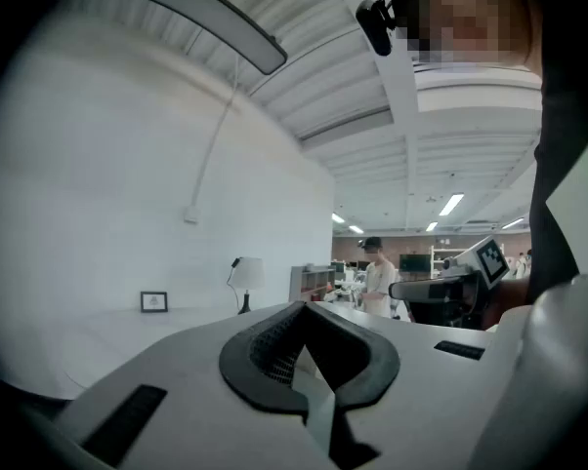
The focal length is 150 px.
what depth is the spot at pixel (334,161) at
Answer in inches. Its depth is about 83.9 inches.
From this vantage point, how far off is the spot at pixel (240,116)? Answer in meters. I'd estimate 1.059 meters.
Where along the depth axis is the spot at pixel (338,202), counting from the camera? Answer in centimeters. The depth is 372.4 centimeters.
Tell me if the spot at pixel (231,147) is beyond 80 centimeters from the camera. yes
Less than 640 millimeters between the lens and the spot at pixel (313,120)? no
